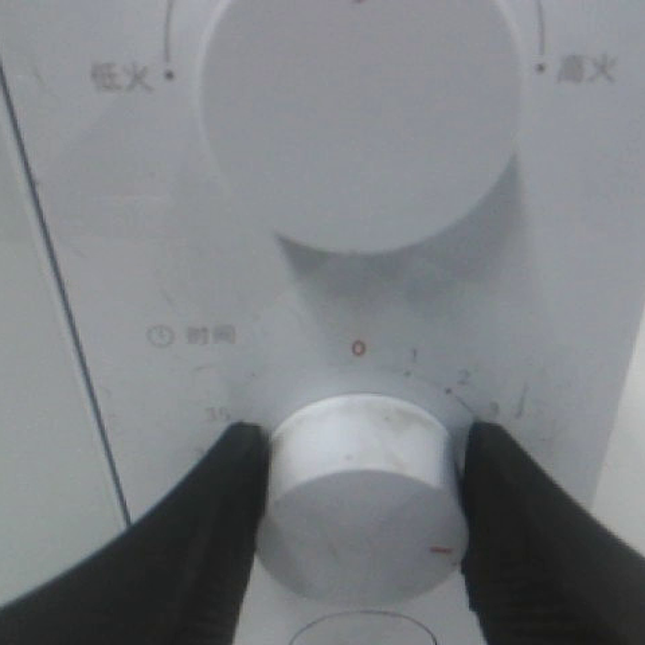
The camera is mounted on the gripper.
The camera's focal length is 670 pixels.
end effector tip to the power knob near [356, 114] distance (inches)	2.7
